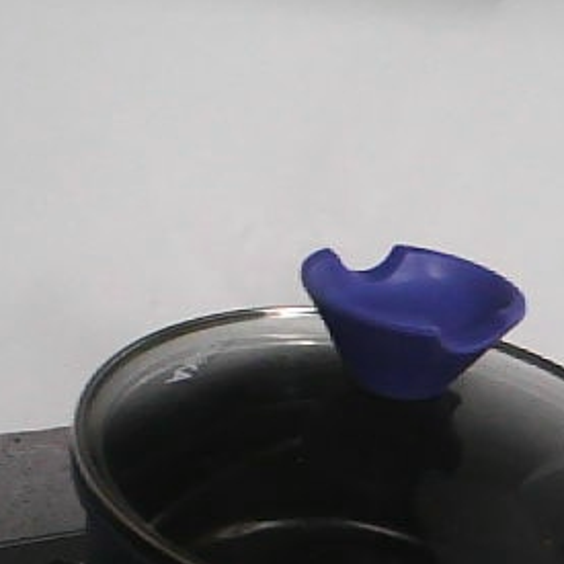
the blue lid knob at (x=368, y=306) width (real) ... 5 cm
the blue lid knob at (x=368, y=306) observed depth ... 26 cm
